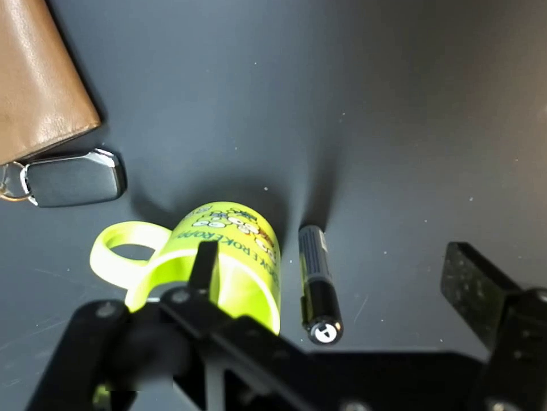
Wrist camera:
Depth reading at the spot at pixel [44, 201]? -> roughly 29.9 cm
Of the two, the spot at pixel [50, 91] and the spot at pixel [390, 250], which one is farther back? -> the spot at pixel [390, 250]
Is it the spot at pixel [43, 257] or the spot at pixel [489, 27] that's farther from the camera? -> the spot at pixel [43, 257]
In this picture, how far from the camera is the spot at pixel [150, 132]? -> roughly 29.4 cm
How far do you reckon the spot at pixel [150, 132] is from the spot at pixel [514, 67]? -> roughly 24.5 cm
